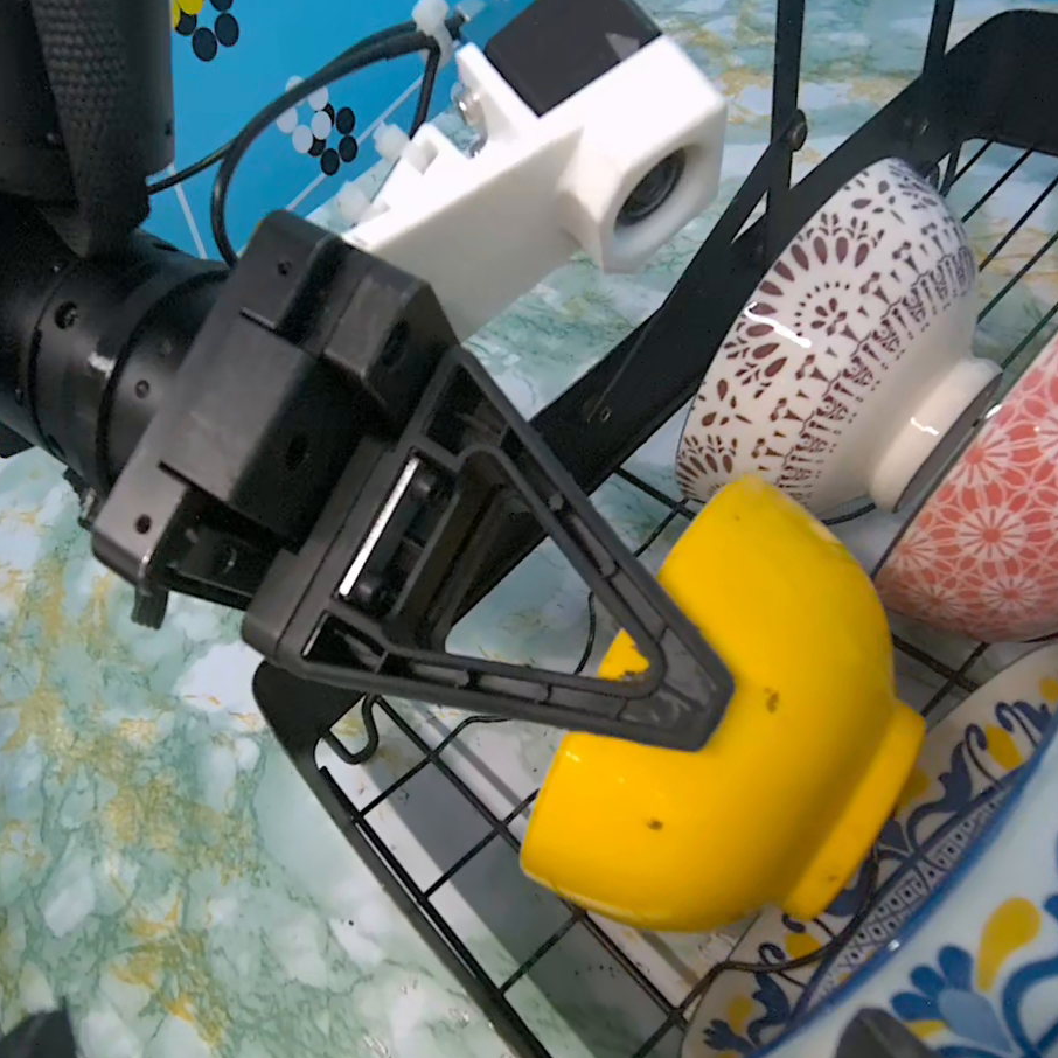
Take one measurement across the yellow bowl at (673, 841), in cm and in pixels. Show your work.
Actual span ≈ 8.5 cm
Edges: (641, 926), (852, 557)
Span in the image = √((852 − 641)² + (926 − 557)²) = 425 px
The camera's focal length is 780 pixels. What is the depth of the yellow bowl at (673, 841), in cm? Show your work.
Distance = focal length × actual span ÷ span in the image = 780 × 8.5 ÷ 425 = 15.6 cm
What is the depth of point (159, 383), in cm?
16.2
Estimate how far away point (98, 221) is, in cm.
16.5
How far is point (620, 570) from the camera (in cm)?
15.1
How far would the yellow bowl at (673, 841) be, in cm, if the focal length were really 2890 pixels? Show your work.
Distance = focal length × actual span ÷ span in the image = 2890 × 8.5 ÷ 425 = 57.8 cm
